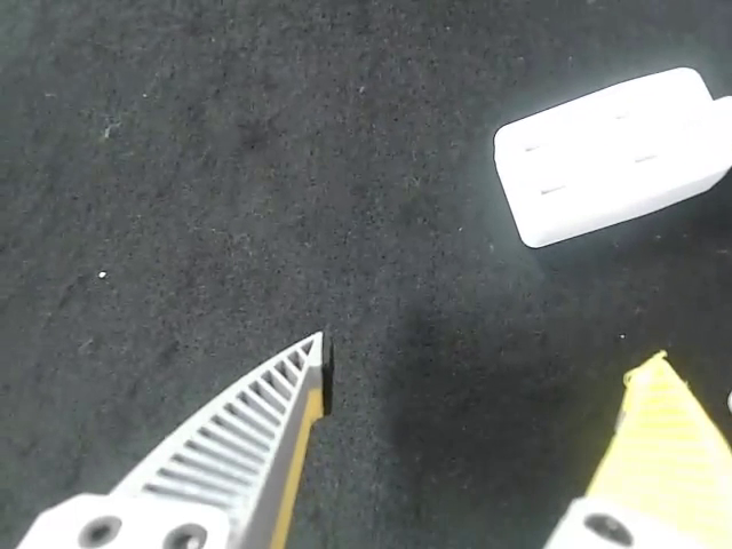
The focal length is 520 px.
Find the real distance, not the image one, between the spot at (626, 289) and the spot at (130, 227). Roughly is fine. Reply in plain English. Straight-line distance, the spot at (626, 289) to the spot at (130, 227): 0.15 meters.
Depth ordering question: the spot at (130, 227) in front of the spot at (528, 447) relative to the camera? no
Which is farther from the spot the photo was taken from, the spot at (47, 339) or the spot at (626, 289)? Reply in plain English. Depth comparison of the spot at (47, 339) and the spot at (626, 289): the farther is the spot at (47, 339).
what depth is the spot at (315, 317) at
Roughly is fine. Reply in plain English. Along the camera's viewing axis, the spot at (315, 317) is 0.15 meters out.
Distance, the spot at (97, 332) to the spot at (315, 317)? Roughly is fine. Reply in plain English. The 3D distance between the spot at (97, 332) and the spot at (315, 317) comes to 0.07 meters.
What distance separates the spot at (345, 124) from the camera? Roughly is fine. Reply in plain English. In this image, the depth of the spot at (345, 124) is roughly 0.16 meters.
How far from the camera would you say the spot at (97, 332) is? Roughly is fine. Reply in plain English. Relative to the camera, the spot at (97, 332) sits at a depth of 0.17 meters.
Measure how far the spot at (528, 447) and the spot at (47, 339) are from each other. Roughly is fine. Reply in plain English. The 3D distance between the spot at (528, 447) and the spot at (47, 339) comes to 0.15 meters.
